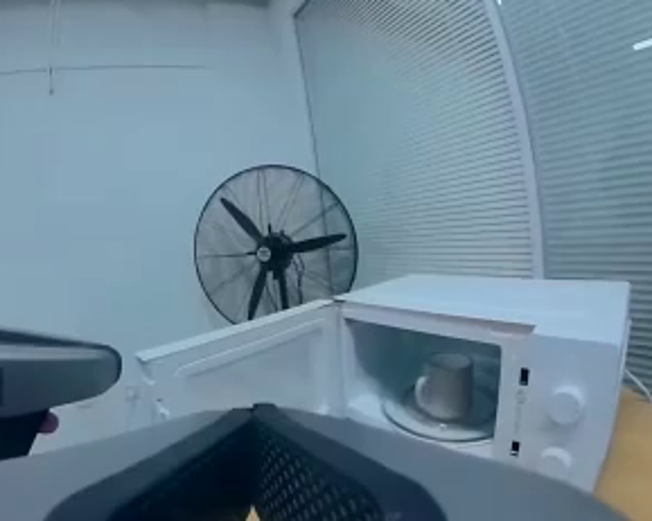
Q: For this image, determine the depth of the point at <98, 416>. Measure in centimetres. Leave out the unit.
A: 149.9
